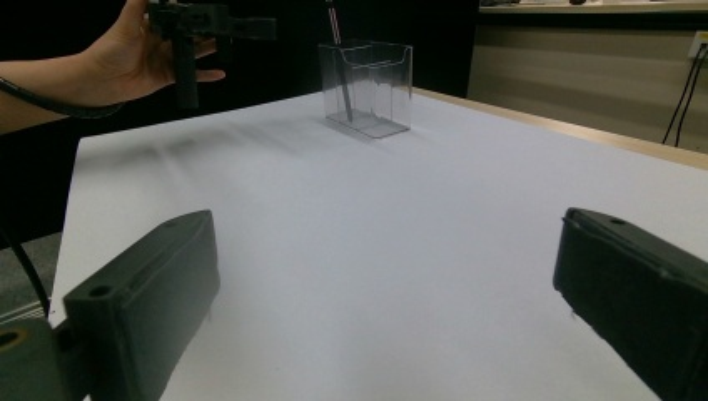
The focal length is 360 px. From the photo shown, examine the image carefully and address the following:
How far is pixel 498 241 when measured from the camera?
25.4 cm

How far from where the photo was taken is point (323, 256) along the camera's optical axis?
0.834ft

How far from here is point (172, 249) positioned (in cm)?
7.1

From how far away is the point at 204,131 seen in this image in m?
0.523

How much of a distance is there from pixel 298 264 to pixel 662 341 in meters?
0.210

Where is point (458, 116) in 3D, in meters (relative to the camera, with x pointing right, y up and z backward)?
(0.142, 0.114, -0.492)

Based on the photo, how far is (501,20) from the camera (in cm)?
130.3

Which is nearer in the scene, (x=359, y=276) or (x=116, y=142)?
(x=359, y=276)

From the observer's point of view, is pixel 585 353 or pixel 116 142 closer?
pixel 585 353

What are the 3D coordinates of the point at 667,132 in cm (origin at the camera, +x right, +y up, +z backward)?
(102.9, 22.0, -118.1)

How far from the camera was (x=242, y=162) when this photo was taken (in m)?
0.411

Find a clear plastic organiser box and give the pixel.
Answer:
(368, 86)

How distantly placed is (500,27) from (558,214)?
4.192 ft

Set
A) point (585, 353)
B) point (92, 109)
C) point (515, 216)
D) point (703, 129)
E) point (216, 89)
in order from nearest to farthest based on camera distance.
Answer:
point (585, 353) < point (515, 216) < point (92, 109) < point (216, 89) < point (703, 129)

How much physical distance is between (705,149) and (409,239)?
1416 millimetres

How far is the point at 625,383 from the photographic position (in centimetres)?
15.9

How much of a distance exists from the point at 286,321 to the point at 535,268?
0.513ft

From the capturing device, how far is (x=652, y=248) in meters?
0.065
